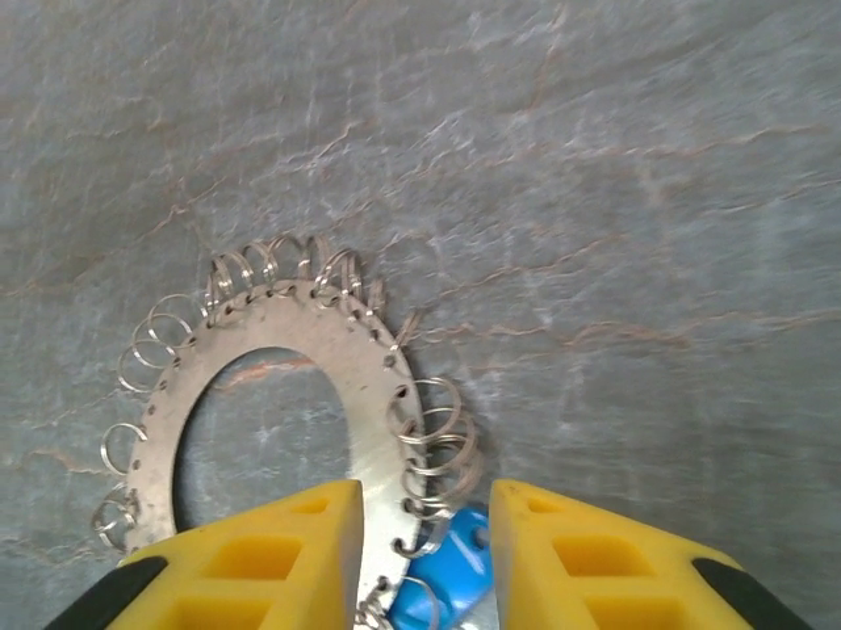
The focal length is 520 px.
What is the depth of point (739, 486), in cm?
12.0
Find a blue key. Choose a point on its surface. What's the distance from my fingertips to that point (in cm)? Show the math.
Where the fingertips would meet: pixel (427, 503), depth ≈ 9.3 cm
Blue key: pixel (440, 571), depth ≈ 14.4 cm
Ahead = object depth - fingertip depth = 14.4 - 9.3 = 5.1 cm
Right of the fingertips ≈ 0.4 cm
Down from the fingertips ≈ 3.8 cm
Total distance = √(ahead² + right² + down²) = √(5.1² + 0.4² + 3.8²) = 6.4 cm
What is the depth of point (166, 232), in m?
0.252
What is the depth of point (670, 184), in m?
0.144
